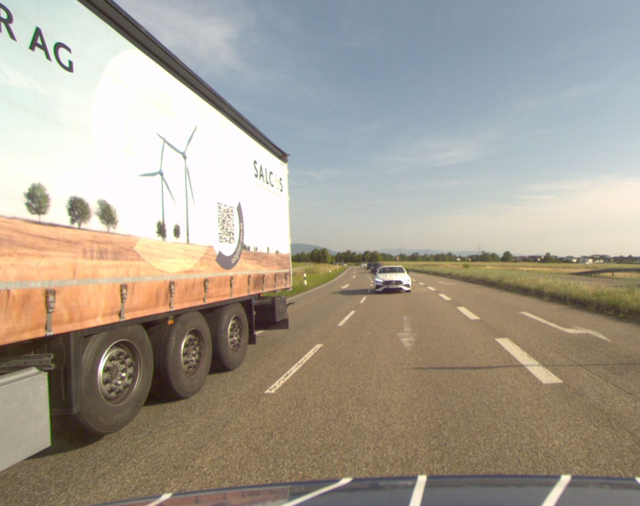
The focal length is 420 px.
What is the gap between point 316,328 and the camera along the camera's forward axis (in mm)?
11534

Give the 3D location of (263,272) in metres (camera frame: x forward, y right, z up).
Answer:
(8.05, -0.93, -0.36)

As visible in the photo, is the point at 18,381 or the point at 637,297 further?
the point at 637,297

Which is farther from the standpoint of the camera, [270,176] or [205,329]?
[270,176]

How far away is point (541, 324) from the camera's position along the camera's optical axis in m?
9.45

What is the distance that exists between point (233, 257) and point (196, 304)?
1264 mm

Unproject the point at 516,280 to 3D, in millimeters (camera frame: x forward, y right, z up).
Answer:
(20446, 10130, -1438)

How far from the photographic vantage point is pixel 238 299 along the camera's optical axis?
22.7 ft

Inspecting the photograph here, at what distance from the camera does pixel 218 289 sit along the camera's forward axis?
6.24 meters

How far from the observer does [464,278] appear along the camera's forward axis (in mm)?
32026

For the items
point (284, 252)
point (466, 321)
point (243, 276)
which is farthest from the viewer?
point (466, 321)

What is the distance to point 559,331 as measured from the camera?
8531 millimetres

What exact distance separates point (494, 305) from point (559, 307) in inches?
91.4

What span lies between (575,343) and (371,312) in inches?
306

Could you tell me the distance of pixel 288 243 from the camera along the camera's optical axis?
973 cm

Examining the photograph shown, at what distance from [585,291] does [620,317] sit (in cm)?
373

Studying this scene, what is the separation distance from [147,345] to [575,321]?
936 centimetres

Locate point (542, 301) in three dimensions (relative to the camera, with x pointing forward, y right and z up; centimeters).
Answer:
(1450, 827, -181)

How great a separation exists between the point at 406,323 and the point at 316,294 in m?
13.1

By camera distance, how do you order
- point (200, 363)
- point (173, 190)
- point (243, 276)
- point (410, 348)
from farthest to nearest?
point (410, 348) → point (243, 276) → point (200, 363) → point (173, 190)

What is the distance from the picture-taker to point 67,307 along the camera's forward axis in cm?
378

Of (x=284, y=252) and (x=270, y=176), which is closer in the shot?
(x=270, y=176)

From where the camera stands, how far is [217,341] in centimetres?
656
